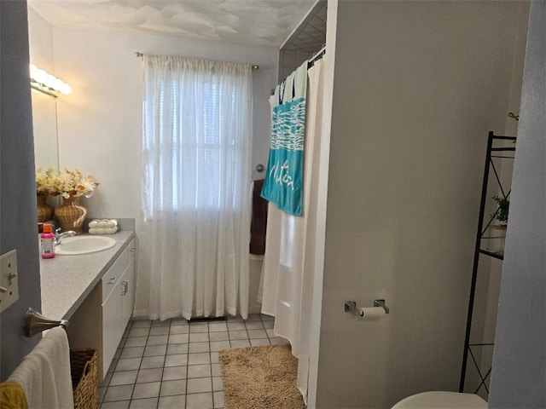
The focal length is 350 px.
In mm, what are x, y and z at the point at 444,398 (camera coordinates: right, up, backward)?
(712, -804, -1430)

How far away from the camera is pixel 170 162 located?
2.86 m

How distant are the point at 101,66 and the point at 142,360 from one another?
230cm

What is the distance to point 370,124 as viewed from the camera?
1.42 meters

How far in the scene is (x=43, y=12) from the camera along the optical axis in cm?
244

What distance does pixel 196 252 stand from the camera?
9.94ft

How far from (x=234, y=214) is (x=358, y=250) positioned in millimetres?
1734

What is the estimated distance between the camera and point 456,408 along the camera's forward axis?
1.38m

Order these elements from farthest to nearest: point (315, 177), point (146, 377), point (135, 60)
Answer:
point (135, 60)
point (146, 377)
point (315, 177)

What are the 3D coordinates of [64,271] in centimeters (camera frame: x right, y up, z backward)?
(-115, -37, -190)

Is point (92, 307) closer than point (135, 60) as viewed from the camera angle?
Yes

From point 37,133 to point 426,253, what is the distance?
2602 millimetres

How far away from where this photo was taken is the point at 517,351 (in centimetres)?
50

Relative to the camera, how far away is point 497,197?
5.07 feet

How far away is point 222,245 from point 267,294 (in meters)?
0.64

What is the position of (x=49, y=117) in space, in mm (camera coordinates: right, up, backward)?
(-1708, 667, -2633)

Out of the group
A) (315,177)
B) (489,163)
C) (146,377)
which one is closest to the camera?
(489,163)

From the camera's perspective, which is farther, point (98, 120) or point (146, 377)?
point (98, 120)

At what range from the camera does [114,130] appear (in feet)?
9.37

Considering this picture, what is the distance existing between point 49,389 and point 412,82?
5.15ft

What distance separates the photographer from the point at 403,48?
1.41m

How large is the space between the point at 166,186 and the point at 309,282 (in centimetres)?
154

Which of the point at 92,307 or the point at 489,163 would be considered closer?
the point at 489,163
